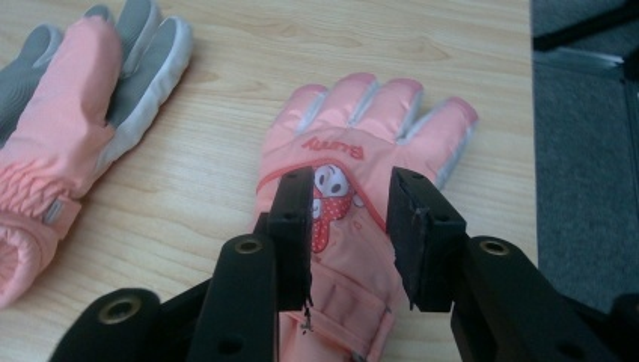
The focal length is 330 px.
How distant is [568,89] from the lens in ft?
3.296

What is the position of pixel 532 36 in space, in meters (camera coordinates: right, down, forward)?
(0.704, -0.473, 1.070)

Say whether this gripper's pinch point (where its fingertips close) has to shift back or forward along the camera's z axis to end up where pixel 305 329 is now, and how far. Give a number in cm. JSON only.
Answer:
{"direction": "forward", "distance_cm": 2.0}

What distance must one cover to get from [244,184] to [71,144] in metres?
0.093

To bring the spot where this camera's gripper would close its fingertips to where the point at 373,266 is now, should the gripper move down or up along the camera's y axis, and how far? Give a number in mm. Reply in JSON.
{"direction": "down", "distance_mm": 31}

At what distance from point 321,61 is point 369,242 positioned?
6.14 inches

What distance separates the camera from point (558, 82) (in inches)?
40.05

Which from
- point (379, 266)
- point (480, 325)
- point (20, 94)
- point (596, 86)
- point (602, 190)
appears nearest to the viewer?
point (480, 325)

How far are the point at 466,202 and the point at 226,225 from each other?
144 millimetres

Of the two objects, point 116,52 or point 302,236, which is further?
point 116,52

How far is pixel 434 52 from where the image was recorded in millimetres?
252

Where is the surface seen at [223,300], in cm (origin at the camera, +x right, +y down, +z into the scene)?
(-1.6, 2.0, 5.5)

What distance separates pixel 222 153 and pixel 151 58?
3.11 inches

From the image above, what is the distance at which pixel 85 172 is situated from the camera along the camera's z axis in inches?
7.10

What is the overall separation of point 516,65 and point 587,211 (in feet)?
2.712

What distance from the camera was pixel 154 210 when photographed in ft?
0.645

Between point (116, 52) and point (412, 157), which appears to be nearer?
point (412, 157)

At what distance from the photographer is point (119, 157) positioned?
0.213 m

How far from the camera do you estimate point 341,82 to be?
0.650ft

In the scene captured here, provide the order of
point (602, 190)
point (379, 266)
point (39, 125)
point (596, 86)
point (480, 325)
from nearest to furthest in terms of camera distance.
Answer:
point (480, 325)
point (379, 266)
point (39, 125)
point (602, 190)
point (596, 86)

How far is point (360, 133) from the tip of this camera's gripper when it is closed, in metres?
0.070

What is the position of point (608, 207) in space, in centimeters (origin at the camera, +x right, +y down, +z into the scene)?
(75.4, 7.0, 84.8)

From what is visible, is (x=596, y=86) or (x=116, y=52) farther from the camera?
(x=596, y=86)

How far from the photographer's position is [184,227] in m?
0.192

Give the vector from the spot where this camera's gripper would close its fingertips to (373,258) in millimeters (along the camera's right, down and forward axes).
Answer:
(15, 28, 32)

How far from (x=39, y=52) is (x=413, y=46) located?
0.854 feet

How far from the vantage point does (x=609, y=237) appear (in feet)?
2.675
